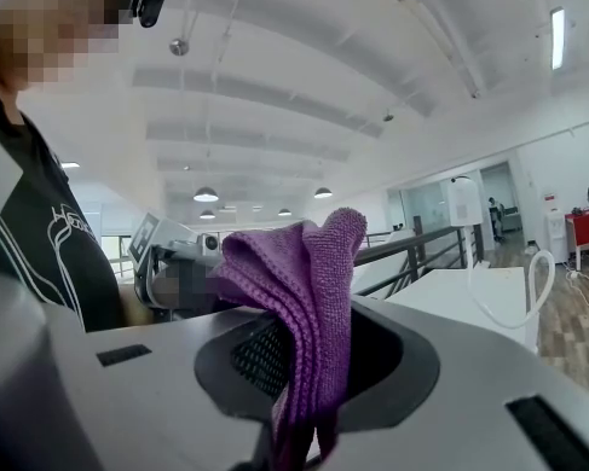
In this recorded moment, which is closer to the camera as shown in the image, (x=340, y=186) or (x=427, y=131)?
(x=427, y=131)

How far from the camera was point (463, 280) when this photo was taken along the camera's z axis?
78.2 centimetres

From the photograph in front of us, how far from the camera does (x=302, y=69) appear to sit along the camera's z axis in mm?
2307

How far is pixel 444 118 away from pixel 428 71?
4.670 feet

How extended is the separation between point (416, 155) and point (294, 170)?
157.80 inches

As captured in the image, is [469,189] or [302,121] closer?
[469,189]

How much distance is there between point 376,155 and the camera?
474.3cm

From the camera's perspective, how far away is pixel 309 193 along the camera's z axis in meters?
7.075

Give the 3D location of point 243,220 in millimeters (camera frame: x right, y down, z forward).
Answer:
(-1935, -545, 6910)

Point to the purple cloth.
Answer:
(300, 289)

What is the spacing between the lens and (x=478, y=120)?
2145mm

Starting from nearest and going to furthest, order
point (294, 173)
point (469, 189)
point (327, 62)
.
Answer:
point (469, 189)
point (327, 62)
point (294, 173)

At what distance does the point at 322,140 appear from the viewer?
4725 mm

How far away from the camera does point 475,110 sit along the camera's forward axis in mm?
2107

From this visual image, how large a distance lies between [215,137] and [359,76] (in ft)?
11.517

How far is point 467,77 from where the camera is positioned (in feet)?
5.075

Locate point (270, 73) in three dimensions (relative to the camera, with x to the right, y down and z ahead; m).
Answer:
(-0.514, -2.717, 2.388)

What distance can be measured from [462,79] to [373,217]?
4.399m
